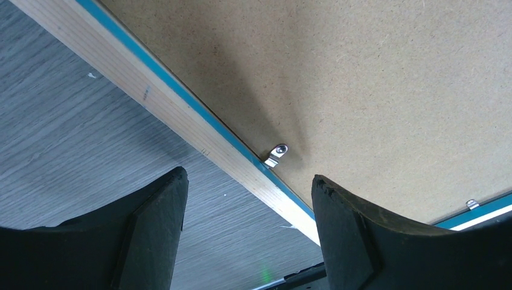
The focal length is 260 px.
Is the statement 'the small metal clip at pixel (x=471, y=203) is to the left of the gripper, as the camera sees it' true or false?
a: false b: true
a
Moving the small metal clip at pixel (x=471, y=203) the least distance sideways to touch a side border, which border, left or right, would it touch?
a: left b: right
b
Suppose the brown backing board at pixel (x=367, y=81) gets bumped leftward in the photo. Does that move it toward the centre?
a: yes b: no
a
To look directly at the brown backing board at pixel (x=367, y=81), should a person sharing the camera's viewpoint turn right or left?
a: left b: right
b
